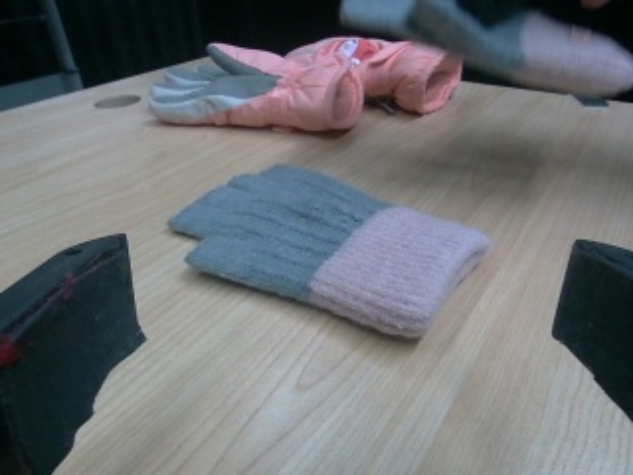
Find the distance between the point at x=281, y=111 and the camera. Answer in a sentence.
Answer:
The point at x=281, y=111 has a depth from the camera of 352 mm.
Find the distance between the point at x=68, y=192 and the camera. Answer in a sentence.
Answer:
The point at x=68, y=192 has a depth from the camera of 288 mm.
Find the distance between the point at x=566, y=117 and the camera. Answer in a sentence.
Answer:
The point at x=566, y=117 has a depth from the camera of 387 mm.
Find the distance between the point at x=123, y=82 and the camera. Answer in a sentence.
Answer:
The point at x=123, y=82 has a depth from the camera of 540 mm.
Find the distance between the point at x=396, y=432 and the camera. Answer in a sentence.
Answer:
The point at x=396, y=432 has a depth from the camera of 141 mm.
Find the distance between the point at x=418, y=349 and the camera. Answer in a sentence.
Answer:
The point at x=418, y=349 has a depth from the camera of 169 mm.
